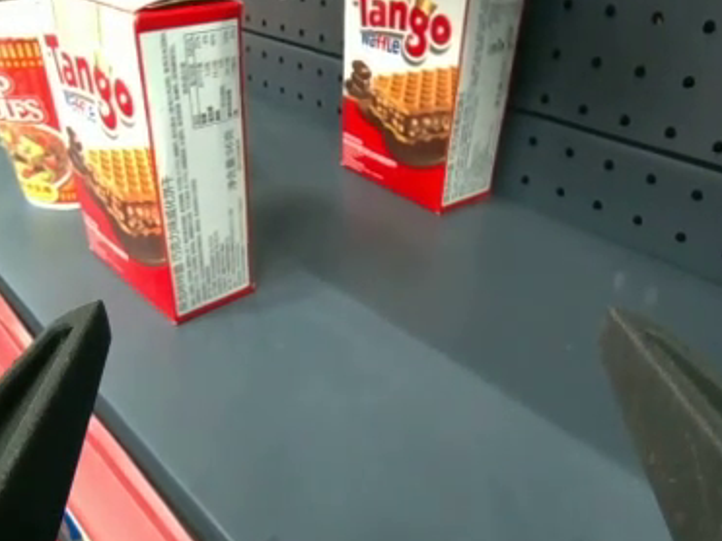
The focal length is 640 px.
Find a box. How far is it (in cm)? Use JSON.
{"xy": [429, 41], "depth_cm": 32.4}
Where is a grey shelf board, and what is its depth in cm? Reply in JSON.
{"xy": [368, 425], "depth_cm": 24.1}
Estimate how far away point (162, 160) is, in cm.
23.8
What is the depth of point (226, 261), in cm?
28.4
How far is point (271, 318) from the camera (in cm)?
29.0
